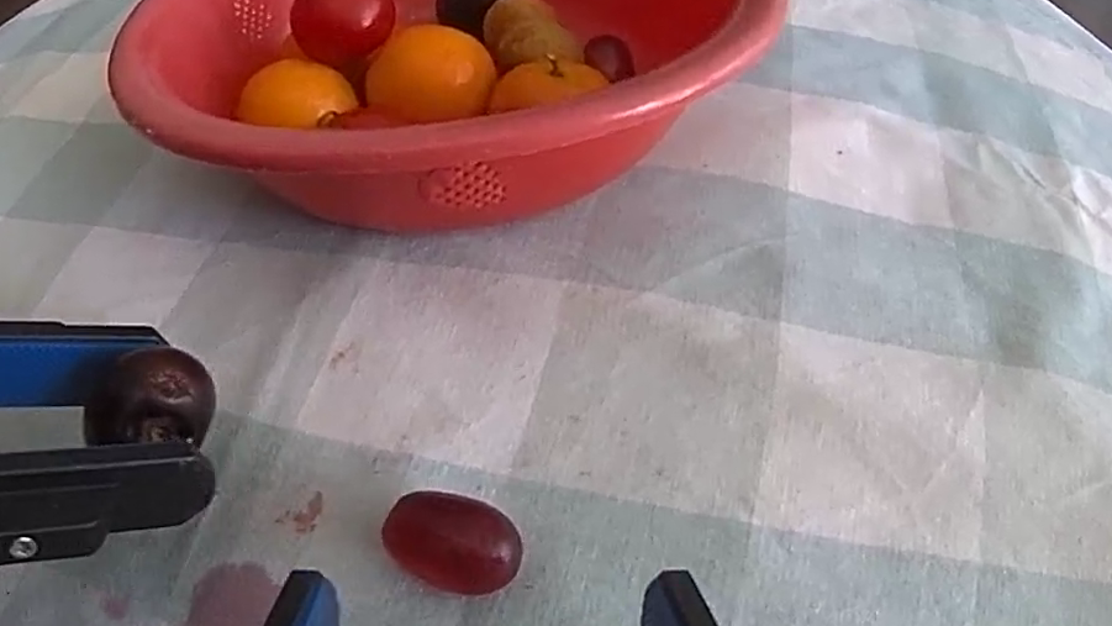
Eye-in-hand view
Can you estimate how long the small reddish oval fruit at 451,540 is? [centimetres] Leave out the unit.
2.7
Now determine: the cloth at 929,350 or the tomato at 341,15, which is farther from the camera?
tomato
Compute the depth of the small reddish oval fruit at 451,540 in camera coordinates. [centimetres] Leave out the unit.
13.9
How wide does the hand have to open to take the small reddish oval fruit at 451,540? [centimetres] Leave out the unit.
1.8
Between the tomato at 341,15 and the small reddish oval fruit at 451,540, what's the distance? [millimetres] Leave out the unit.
151
